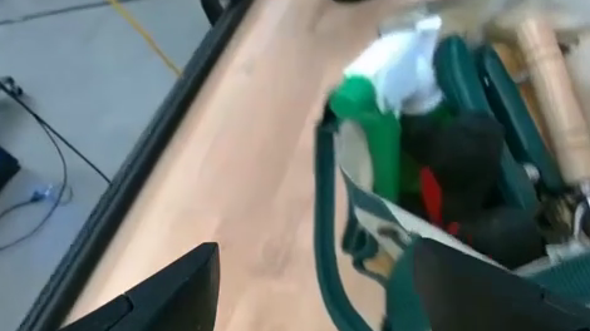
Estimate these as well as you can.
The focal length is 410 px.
Calculate the distance from the wooden tool handle at x=554, y=79 to the surface at x=142, y=48. Report lengths in millimeters. Answer: Close to 2668mm.
Point to the green spray bottle. Answer: x=379, y=123
